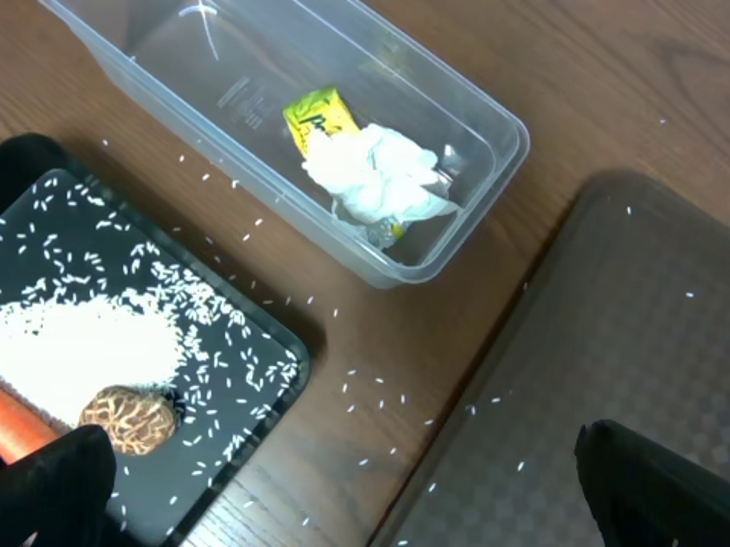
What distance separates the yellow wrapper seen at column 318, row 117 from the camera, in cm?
36.8 cm

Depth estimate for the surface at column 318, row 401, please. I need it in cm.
35.1 cm

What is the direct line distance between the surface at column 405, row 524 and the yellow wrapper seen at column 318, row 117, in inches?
11.6 in

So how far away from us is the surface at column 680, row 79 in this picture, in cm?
45.4 cm

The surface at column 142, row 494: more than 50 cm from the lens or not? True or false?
false

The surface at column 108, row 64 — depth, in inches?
13.4 in

